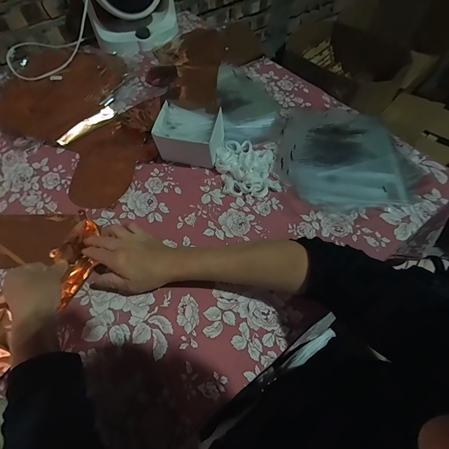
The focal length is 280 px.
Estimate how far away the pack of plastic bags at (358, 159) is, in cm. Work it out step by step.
Edges: (276, 169), (420, 169)
True span: about 29.3 cm
Span in pixels = 420 - 276 = 144 px
Depth = focal length * true span / span in pixels = 280 * 29.3 / 144 = 57.0 cm
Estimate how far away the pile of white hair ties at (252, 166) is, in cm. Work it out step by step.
Edges: (215, 165), (273, 165)
True span: about 11.5 cm
Span in pixels = 273 - 215 = 58 px
Depth = focal length * true span / span in pixels = 280 * 11.5 / 58 = 55.5 cm
